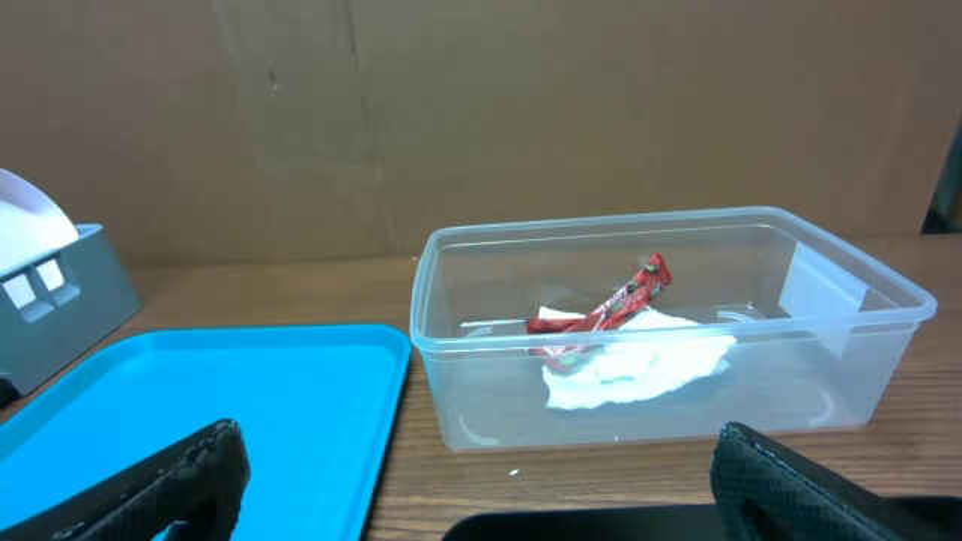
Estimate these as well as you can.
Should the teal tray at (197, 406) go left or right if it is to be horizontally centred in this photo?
Right
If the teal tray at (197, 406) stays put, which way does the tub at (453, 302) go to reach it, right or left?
Left
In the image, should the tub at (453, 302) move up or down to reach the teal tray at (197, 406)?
Down
